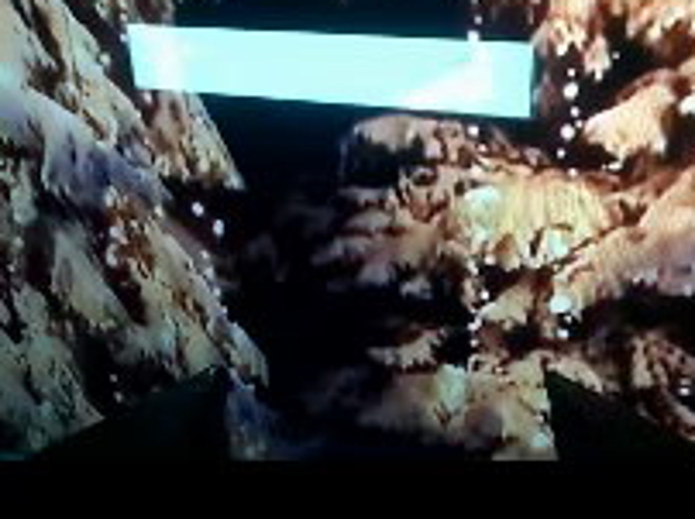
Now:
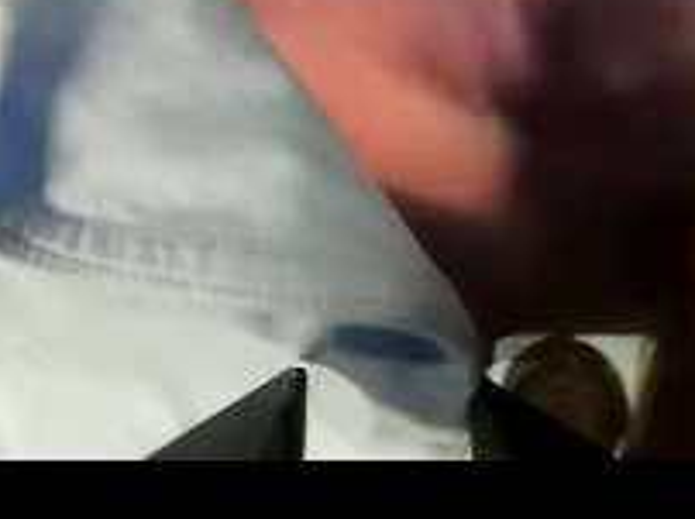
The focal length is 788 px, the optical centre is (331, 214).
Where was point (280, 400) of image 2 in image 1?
on the gripper
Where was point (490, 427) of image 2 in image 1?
on the gripper
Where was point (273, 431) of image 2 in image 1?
on the gripper
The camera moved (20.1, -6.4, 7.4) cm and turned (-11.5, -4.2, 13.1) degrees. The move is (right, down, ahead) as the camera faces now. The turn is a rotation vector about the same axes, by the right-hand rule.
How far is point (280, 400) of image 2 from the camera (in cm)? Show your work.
Same point in image 1: it moves with the camera, so can't triangulate
Estimated depth: about 17.0 cm
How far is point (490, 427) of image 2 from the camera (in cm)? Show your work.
Same point in image 1: it moves with the camera, so can't triangulate
Estimated depth: about 16.5 cm
